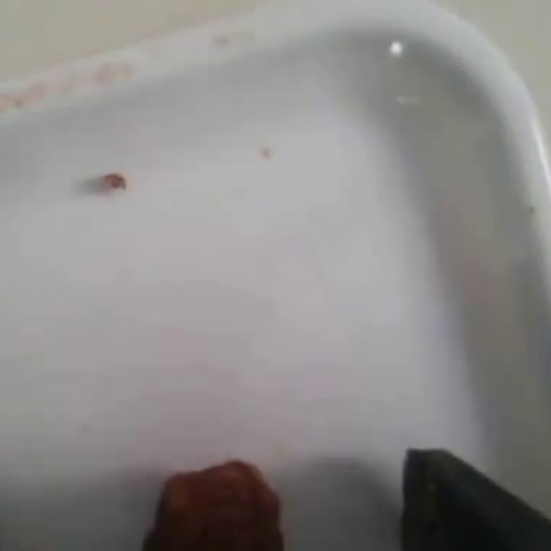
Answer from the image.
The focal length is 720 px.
Seen from my wrist camera, is the white tray at (328, 282) above or below my line, and how far (centimeters)? Digits only. Use signs: + is up.
+3.3
Left or right: where is the white tray at (328, 282) relative to the jaws?
right
How far should the end effector advance along its axis to be level with the white tray at (328, 282) (centimeters)? Digits only.
2.1
